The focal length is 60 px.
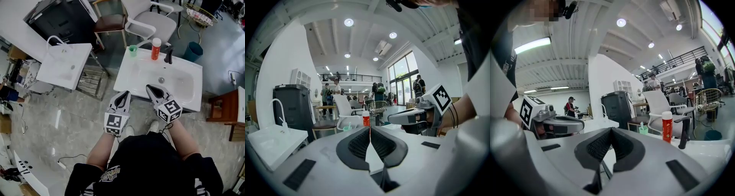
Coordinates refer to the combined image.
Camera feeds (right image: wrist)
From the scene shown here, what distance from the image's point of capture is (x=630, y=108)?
134.6cm

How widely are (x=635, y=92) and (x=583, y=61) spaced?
10.357 feet

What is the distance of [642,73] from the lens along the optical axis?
5862 millimetres

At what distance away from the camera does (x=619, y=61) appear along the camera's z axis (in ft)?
17.165

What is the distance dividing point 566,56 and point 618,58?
489.2 centimetres

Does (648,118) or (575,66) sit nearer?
(648,118)

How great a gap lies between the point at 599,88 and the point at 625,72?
251.9 cm

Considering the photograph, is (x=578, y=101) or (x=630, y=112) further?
(x=578, y=101)

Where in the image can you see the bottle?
(666, 126)

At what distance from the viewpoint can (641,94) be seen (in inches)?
147.29

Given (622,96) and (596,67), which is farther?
(596,67)

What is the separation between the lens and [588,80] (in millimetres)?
1484

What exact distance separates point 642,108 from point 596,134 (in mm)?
3522

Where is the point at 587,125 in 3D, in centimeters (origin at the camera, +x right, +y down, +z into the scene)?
(-45.3, 48.3, 93.9)

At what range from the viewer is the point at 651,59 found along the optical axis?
13.877ft

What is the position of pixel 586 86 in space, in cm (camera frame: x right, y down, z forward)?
(-182.3, -83.3, 382.1)

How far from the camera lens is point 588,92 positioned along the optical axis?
4.118 m

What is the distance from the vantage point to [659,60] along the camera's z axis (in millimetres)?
3894
